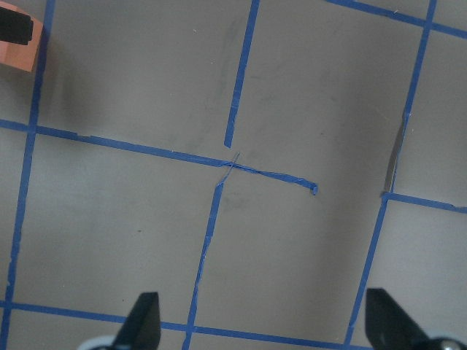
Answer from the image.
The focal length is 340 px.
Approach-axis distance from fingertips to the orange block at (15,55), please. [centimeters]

About 23.2 centimeters.

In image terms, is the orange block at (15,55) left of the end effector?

Yep.

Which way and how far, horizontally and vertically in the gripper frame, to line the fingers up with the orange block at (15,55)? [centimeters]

Left 25.5 centimeters / up 16.6 centimeters.

